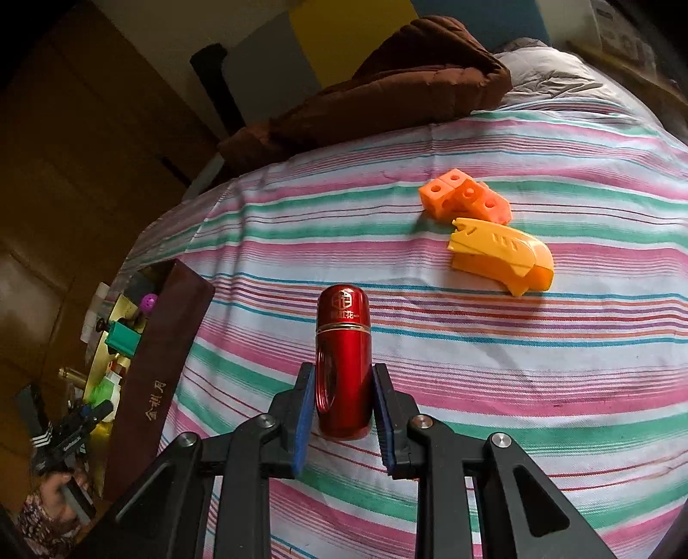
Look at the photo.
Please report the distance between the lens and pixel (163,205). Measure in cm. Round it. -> 102 centimetres.
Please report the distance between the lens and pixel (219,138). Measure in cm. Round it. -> 122 centimetres.
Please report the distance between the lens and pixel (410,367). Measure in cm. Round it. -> 14 centimetres.
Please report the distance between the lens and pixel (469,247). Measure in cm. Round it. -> 14 centimetres.
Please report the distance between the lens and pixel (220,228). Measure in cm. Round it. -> 34 centimetres.
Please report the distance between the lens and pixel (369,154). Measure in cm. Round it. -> 27 centimetres.
